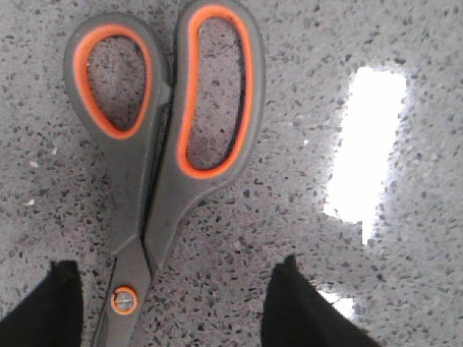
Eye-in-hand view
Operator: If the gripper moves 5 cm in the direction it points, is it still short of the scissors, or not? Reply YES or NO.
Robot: YES.
